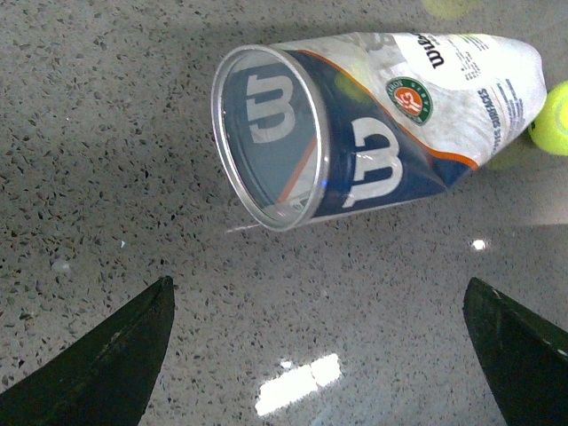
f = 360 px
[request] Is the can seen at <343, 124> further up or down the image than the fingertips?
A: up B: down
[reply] A
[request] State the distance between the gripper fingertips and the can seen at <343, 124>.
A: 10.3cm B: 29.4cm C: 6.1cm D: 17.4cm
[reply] C
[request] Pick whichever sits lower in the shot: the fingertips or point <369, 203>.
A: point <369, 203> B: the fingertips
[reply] B
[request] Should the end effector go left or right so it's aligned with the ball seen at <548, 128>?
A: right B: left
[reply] A
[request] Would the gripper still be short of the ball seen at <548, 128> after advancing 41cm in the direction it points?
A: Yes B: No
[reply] B
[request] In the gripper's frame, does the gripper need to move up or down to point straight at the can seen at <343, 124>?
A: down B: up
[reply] B
